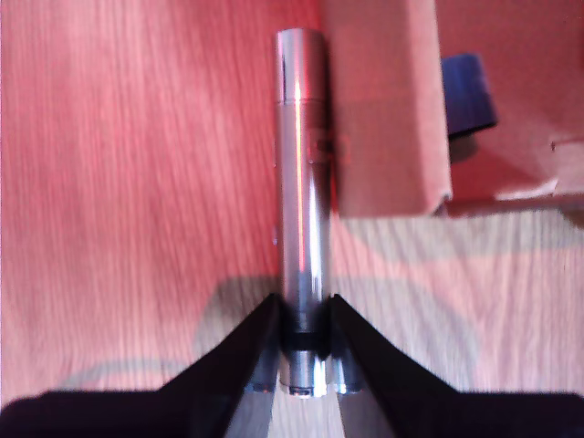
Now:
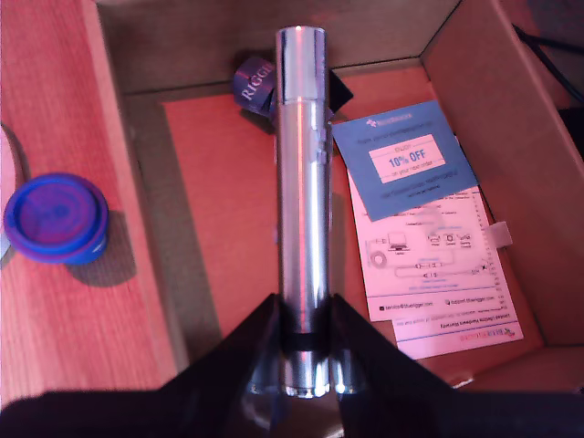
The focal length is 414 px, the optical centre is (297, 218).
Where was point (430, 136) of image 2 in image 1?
out of view
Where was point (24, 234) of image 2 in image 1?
out of view
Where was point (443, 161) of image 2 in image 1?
out of view
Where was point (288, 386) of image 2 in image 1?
moved
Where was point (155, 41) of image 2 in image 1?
out of view
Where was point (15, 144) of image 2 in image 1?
out of view
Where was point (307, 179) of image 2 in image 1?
moved
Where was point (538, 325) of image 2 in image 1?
out of view
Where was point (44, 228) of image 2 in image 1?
out of view
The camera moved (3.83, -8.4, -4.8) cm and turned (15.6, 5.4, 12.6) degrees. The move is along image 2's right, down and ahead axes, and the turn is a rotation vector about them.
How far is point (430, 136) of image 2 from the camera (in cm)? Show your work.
Match in image 1: out of view, so can't triangulate
Depth by eye ≈ 27.1 cm
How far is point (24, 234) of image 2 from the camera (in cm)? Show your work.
Match in image 1: out of view, so can't triangulate
Depth by eye ≈ 16.0 cm
